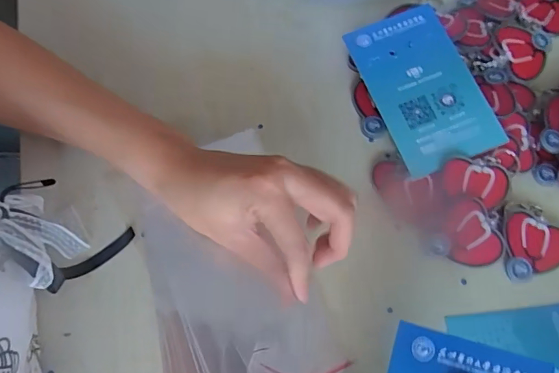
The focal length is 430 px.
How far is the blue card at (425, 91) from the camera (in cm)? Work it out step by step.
Edges: (394, 15), (466, 158)
Actual size ≈ 12.6 cm
Size in pixels = √((466 − 394)² + (158 − 15)²) = 160 px
Depth = focal length × actual size ÷ size in pixels = 430 × 12.6 ÷ 160 = 33.9 cm
